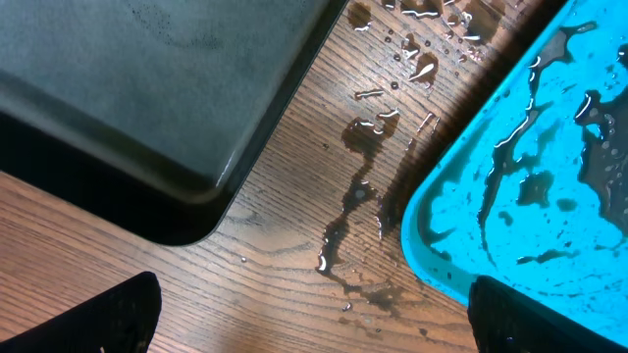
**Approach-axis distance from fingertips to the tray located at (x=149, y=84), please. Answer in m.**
0.094

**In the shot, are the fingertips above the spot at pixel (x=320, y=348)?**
yes

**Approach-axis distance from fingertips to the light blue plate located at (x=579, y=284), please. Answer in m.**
0.091

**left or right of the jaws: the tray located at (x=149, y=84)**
left

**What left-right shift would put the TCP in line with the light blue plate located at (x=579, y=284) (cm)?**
right by 18.2

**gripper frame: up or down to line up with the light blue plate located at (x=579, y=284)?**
down

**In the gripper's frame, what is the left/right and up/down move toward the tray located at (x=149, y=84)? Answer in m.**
left by 0.083, then up by 0.044

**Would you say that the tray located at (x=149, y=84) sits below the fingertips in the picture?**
no

